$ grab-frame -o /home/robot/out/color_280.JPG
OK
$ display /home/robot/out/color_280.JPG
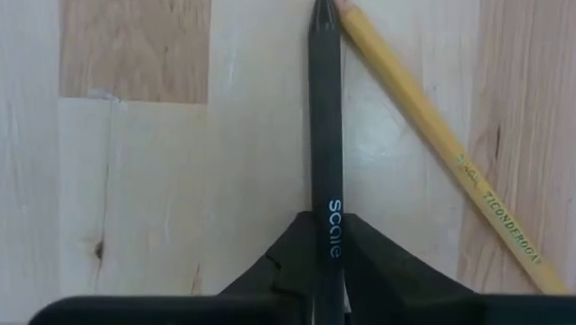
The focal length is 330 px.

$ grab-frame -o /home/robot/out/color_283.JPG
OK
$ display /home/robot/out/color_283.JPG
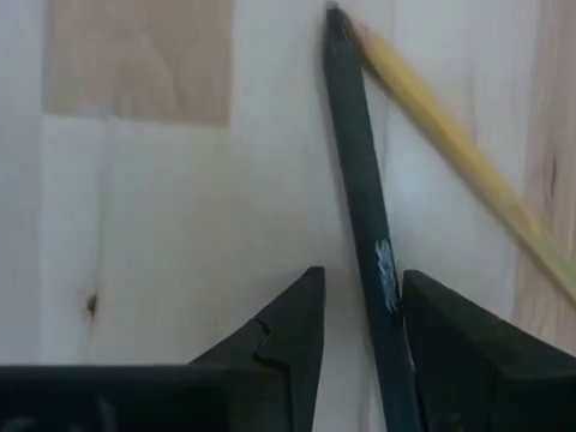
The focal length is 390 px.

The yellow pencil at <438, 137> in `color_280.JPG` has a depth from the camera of 0.10 m.
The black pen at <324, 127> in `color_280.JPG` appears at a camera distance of 0.10 m.
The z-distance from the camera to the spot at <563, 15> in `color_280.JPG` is 0.10 m.
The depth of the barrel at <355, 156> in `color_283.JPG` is 0.10 m.
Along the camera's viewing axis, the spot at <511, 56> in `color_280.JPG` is 0.10 m out.
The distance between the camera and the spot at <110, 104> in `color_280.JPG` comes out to 0.10 m.
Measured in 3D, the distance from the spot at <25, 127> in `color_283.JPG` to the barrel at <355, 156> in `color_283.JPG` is 0.08 m.
